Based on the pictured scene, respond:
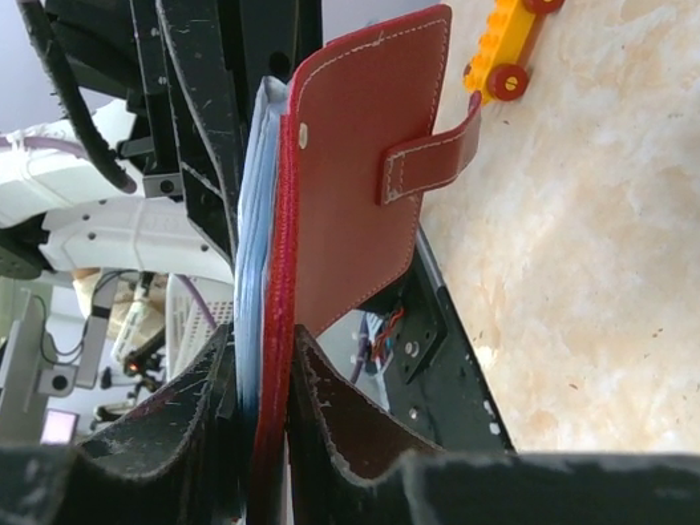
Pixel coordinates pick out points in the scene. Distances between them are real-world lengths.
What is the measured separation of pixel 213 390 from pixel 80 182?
350 millimetres

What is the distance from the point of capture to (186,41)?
193 millimetres

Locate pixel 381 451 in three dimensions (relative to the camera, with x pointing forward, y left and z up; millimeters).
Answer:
(73, -4, -24)

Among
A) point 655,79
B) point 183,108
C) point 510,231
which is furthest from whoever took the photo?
point 510,231

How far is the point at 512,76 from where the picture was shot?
44.8 cm

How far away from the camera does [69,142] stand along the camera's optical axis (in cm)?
37.8

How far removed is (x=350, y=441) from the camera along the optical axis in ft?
0.249

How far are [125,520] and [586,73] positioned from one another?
16.11 inches

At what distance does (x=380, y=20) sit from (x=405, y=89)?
59.3 cm

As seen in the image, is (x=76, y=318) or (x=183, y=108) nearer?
(x=183, y=108)

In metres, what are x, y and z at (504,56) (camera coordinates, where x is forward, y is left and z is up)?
(0.449, -0.115, 0.156)

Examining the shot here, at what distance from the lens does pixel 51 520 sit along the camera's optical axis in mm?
29

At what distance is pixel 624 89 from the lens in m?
0.351

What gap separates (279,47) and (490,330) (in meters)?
0.284

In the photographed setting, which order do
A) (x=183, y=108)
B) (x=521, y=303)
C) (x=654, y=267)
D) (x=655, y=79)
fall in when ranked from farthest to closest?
(x=521, y=303) > (x=655, y=79) > (x=654, y=267) > (x=183, y=108)

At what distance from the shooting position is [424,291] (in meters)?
0.516

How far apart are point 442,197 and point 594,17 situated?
194 mm

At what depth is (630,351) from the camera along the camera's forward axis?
0.307 metres

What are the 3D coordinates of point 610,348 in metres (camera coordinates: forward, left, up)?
(0.319, -0.135, -0.045)

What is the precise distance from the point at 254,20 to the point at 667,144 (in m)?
0.229

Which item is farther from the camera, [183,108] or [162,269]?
[162,269]

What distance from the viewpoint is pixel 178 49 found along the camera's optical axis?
19.2 cm

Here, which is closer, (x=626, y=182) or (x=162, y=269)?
(x=626, y=182)
